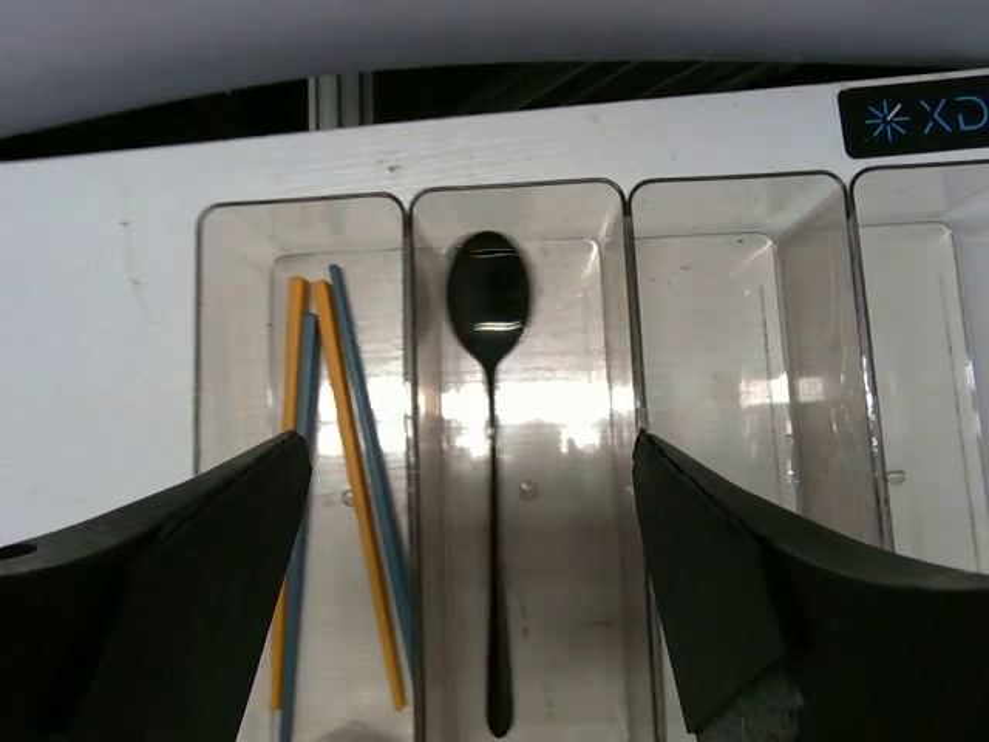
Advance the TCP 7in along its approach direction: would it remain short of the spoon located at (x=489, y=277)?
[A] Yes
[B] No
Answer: B
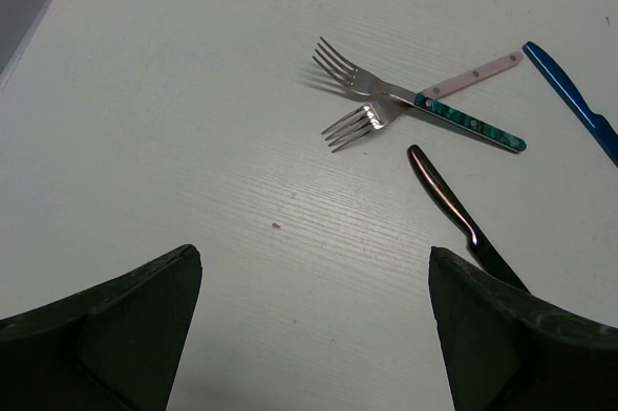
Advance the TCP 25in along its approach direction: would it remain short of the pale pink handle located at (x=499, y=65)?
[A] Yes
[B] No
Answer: B
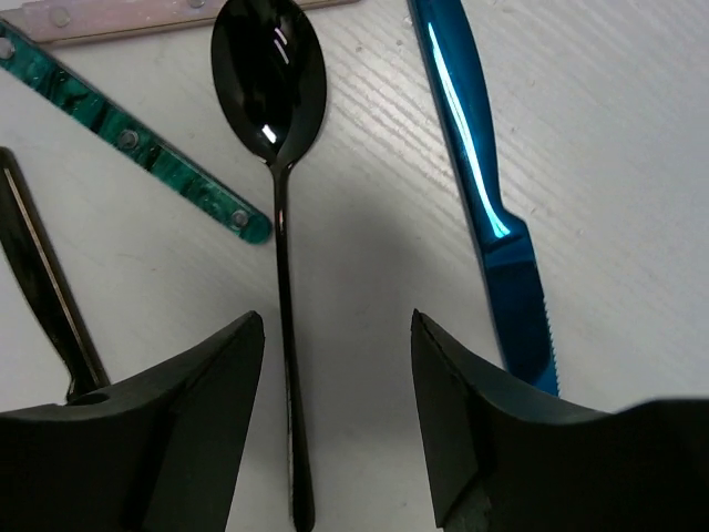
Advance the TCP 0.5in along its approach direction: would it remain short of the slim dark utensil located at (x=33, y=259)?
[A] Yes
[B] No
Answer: A
